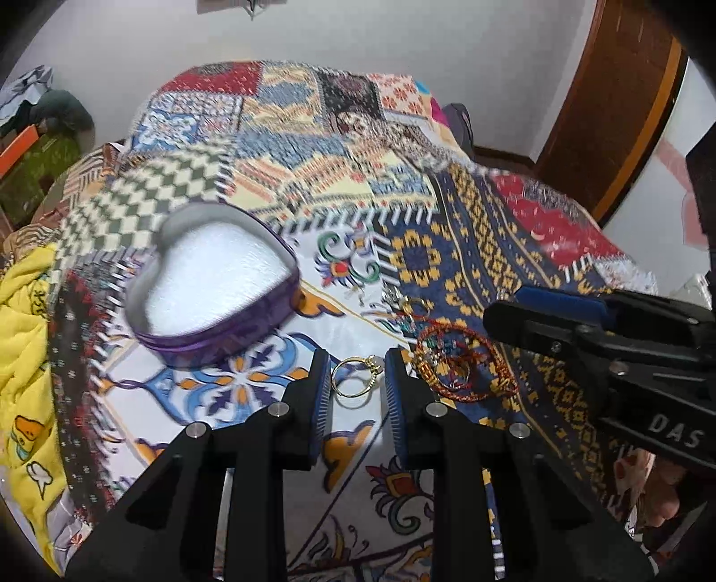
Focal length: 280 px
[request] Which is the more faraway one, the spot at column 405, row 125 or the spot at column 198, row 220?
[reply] The spot at column 405, row 125.
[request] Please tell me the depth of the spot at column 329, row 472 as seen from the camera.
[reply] 10.9 centimetres.
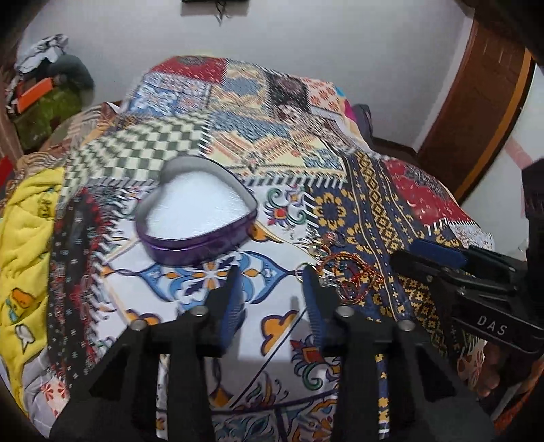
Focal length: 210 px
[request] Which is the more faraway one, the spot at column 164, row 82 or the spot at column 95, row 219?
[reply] The spot at column 164, row 82.
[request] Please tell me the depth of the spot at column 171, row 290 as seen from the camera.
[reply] 13.3 centimetres.
